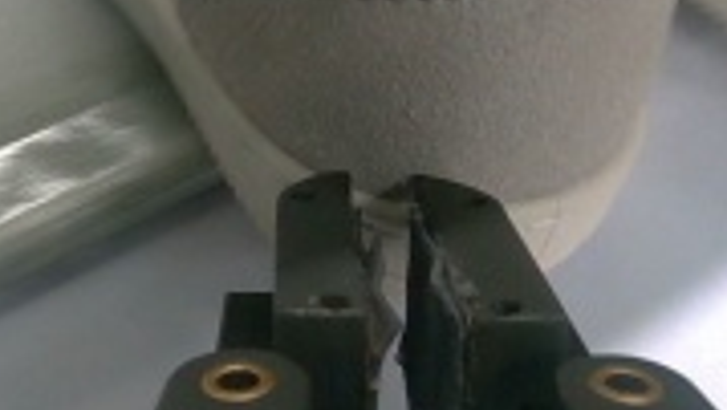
**Question:** Find the depth of point (501, 306). A rough figure will do. Tell me briefly.
**Answer:** Somewhere near 8cm.

**Question:** Next: depth of point (144, 148) minus depth of point (335, 310). A rough figure will do. Tell me briefly.
**Answer:** 8cm.

**Question:** Would you say point (107, 196) or point (692, 160) is farther from the camera? Tell me briefly.
**Answer:** Probably point (692, 160).

**Question:** Tell me how far into the scene point (99, 391) sits, measured from the camera. A rough figure will do. Answer in a sentence.
**Answer:** I'd say 13cm.

**Question:** How far is point (67, 286) from me, looking through this camera? A rough figure will do. Tell me briefly.
**Answer:** Roughly 14cm.

